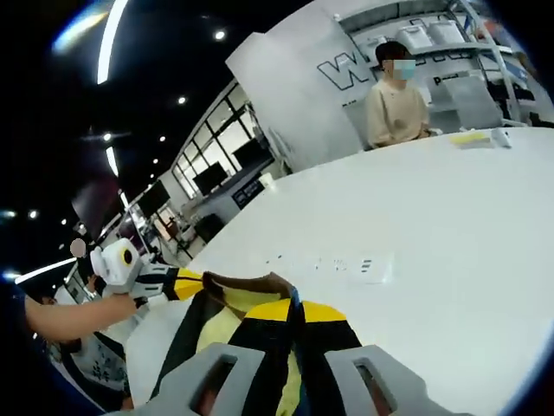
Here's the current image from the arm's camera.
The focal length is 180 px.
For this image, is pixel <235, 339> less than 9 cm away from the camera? yes
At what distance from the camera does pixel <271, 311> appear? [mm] about 87 mm
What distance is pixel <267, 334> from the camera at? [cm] about 6.8 cm
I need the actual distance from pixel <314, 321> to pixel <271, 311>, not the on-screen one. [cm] about 2.3 cm
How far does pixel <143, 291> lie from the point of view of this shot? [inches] about 8.6 in
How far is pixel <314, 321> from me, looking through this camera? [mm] about 80 mm
